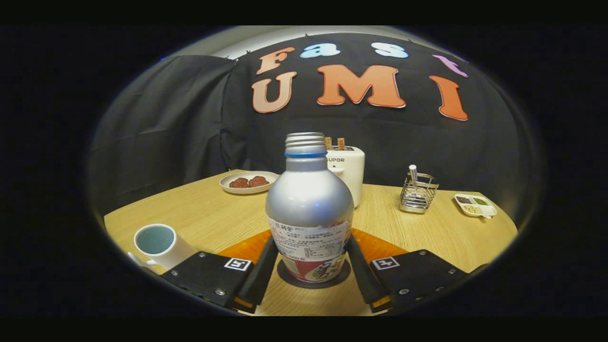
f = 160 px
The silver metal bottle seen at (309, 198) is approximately 6.1 centimeters in width.
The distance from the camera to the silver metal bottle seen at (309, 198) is 9.3 centimeters.
